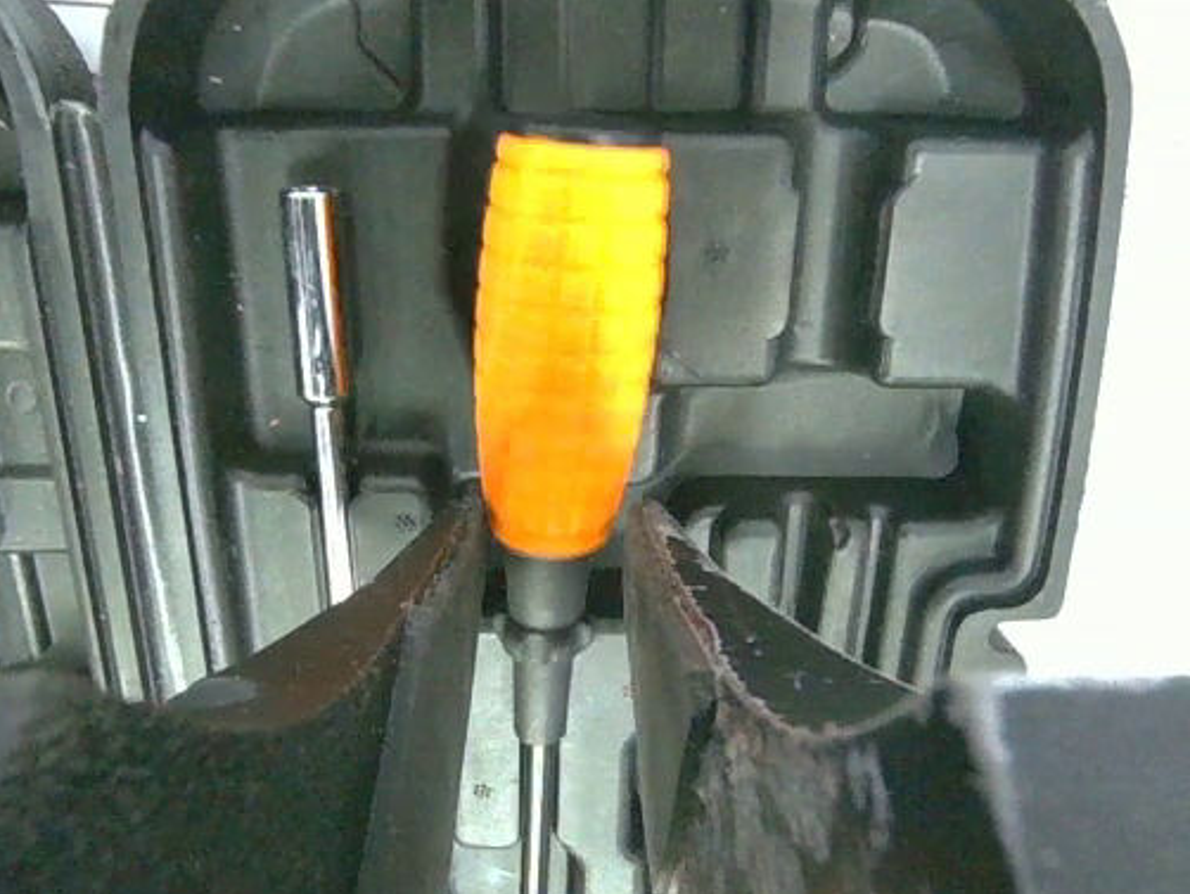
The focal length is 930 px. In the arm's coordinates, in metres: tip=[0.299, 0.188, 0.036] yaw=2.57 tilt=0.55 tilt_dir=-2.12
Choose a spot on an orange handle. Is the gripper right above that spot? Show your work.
Orange handle: pixel (577, 224)
Spot straight below the gripper: (551, 522)
Gap right in the picture ≈ 0.003 m
Gap up in the picture ≈ 0.048 m
Picture right, in the arm's axes = (cos(yaw), sin(yaw)) = (cos(2.57), sin(2.57)) = (-0.841, 0.541)
Picture up, in the arm's axes = (-sin(yaw), cos(yaw)) = (-0.541, -0.841)
Move = gap right · picture right + gap up · picture up = 0.003 · (-0.841, 0.541) + 0.048 · (-0.541, -0.841) = (-0.028, -0.039) m
Goal = tip + move = (0.299, 0.188) + (-0.028, -0.039) = (0.271, 0.149) m
Length of the move = √((-0.028)² + (-0.039)²) = 0.048 m
Lined up (within 0.02 m)? 0.048 ≥ 0.02, so no
